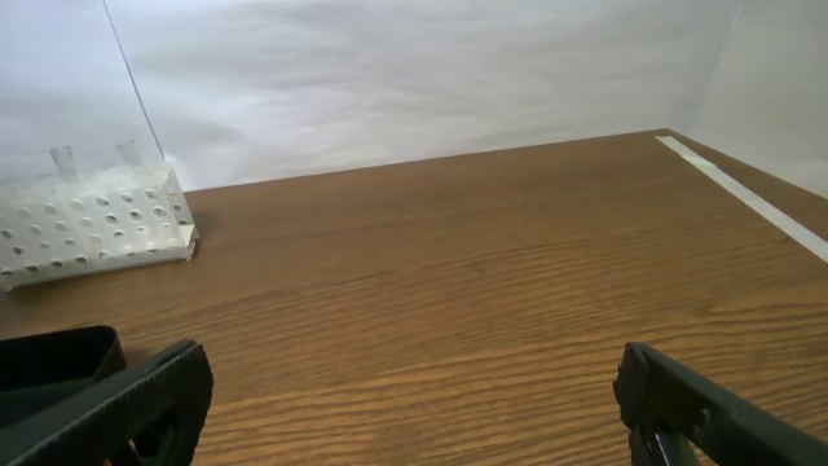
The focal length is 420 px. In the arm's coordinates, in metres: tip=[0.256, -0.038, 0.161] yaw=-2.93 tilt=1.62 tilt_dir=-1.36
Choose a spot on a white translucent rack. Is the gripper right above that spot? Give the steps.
White translucent rack: pixel (101, 220)
Where the gripper would land: below the picture
Offset right in the picture ≈ -0.333 m
Offset up in the picture ≈ 0.270 m
Picture right, in the arm's axes = (cos(yaw), sin(yaw)) = (cos(-2.93), sin(-2.93)) = (-0.978, -0.210)
Picture up, in the arm's axes = (-sin(yaw), cos(yaw)) = (0.210, -0.978)
Move = offset right * picture right + offset up * picture up = -0.333 * (-0.978, -0.210) + 0.270 * (0.210, -0.978) = (0.382, -0.194) m
Goal = tip + move = (0.256, -0.038) + (0.382, -0.194) = (0.638, -0.232) m
Distance to move = sqrt(0.382^2 + (-0.194)^2) = 0.428 m
Lined up (within 0.02 m)? 0.428 >= 0.02, so no
